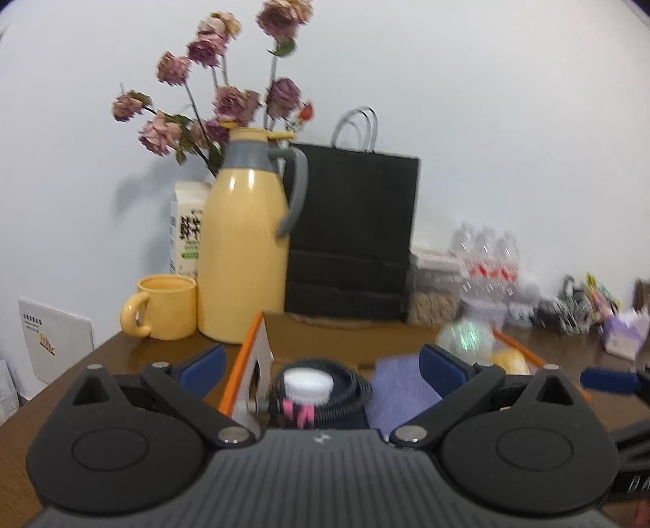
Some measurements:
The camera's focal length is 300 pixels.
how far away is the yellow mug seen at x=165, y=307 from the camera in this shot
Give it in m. Approximately 0.387 m
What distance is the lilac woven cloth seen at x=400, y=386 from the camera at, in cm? Approximately 27.3 cm
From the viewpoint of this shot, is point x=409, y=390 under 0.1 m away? No
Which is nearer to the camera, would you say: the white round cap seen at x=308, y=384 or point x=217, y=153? The white round cap seen at x=308, y=384
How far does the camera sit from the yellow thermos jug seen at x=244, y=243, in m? Approximately 0.403 m
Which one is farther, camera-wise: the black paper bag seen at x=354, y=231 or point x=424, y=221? Point x=424, y=221
